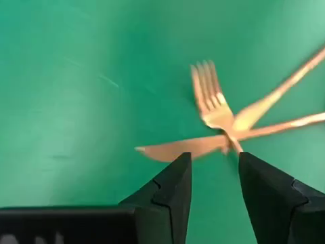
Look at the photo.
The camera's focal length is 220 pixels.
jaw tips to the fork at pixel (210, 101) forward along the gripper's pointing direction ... 80 millimeters
